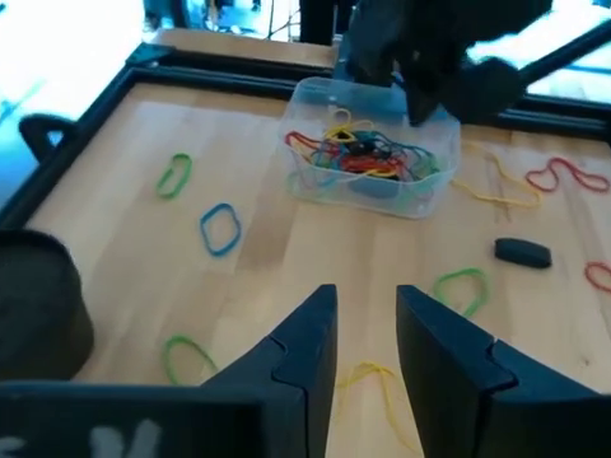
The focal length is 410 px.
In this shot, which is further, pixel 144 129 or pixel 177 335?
pixel 144 129

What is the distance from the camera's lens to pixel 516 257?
436 millimetres

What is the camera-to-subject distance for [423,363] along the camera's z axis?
0.082 m

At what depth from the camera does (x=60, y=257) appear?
32.8 centimetres

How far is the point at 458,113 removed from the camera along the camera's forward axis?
1.100ft

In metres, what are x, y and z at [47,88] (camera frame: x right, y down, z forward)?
(-1.344, -0.734, 2.179)

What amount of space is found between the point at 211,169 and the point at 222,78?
19.2cm

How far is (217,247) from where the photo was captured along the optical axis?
1.464ft

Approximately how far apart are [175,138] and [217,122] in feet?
0.204

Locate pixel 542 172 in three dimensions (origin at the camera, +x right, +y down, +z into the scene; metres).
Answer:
(0.315, -0.075, 0.535)

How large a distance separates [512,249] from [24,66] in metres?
2.722

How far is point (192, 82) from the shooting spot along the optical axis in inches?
24.84

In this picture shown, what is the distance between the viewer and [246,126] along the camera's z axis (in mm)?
580

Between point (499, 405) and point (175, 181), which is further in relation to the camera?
point (175, 181)

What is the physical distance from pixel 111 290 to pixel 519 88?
415 millimetres

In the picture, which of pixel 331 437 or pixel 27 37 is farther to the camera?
pixel 27 37

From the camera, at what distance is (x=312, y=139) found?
54.8 cm
